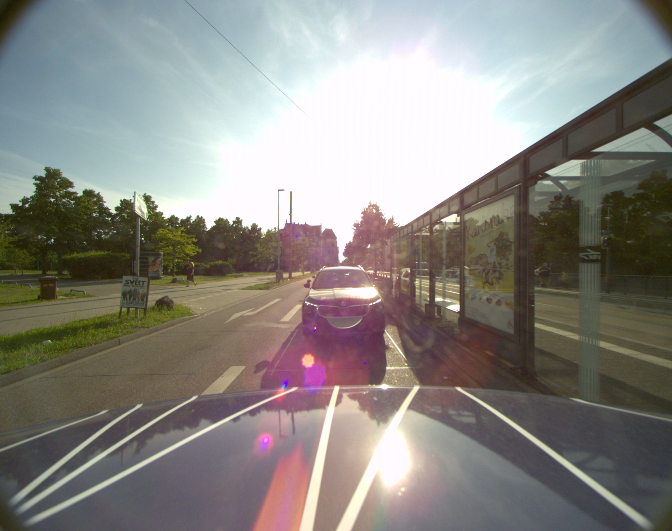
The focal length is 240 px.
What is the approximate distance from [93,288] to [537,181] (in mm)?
22717

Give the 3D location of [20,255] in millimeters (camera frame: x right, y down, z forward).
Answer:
(-53923, -2166, 40217)

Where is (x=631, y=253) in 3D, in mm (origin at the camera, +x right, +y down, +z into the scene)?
(29457, -1496, 23615)

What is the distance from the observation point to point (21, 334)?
5.52 metres

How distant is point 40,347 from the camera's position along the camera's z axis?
4721mm

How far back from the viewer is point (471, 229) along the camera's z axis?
3730mm

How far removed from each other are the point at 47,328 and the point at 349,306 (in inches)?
310

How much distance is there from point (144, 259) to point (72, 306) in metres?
14.6

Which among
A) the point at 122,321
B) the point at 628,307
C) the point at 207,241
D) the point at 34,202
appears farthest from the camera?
the point at 207,241

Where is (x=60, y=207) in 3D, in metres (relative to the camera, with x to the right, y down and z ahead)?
(-36.72, -7.99, 31.24)

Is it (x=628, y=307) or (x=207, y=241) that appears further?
(x=207, y=241)

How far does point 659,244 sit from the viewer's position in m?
18.3

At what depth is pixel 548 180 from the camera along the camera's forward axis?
2306 mm

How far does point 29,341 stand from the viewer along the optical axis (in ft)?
15.6

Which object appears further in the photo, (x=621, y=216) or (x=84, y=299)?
(x=621, y=216)

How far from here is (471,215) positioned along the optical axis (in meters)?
3.69

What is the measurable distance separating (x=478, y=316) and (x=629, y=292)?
47.0ft

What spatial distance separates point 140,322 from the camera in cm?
646

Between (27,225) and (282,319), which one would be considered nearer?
(282,319)

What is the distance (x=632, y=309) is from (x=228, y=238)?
59.6 metres

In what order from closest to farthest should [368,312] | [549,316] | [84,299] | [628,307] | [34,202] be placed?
1. [368,312]
2. [549,316]
3. [628,307]
4. [84,299]
5. [34,202]

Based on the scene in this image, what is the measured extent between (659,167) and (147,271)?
27679 millimetres

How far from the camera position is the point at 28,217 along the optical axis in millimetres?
30503
